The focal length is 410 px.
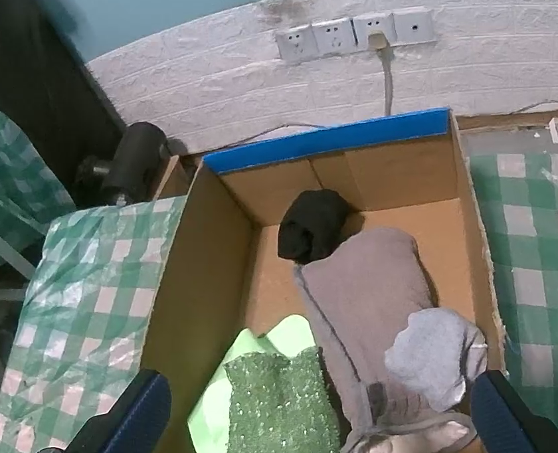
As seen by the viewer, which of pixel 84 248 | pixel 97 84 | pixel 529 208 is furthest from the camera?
pixel 97 84

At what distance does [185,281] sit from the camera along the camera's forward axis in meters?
0.319

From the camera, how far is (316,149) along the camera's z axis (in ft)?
1.104

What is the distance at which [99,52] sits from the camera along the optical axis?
88.3 cm

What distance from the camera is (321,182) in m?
0.372

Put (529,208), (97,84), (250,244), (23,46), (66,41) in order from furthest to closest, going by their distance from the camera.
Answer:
(97,84)
(66,41)
(23,46)
(250,244)
(529,208)

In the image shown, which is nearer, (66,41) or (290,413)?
(290,413)

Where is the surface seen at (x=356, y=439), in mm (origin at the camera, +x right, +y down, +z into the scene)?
(44, 126, 215)

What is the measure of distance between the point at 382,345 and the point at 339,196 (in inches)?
5.80

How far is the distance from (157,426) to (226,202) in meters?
0.310

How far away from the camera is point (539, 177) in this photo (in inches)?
13.47

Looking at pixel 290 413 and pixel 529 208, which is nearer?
pixel 290 413

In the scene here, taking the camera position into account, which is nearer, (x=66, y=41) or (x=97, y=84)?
(x=66, y=41)

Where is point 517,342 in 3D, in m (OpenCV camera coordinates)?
(0.181, 0.086, 0.263)

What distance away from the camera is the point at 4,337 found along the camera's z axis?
952 mm

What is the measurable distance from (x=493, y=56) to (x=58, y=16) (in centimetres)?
101.5

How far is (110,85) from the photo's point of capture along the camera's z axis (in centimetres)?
96.6

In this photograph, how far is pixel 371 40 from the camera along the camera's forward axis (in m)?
0.786

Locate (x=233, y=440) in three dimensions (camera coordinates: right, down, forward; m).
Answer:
(-0.033, 0.142, 0.246)

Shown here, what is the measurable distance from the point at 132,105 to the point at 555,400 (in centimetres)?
108.8

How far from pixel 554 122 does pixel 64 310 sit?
1.084 meters

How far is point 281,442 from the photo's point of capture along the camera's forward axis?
23.3 cm

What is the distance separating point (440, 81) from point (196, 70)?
1.861ft
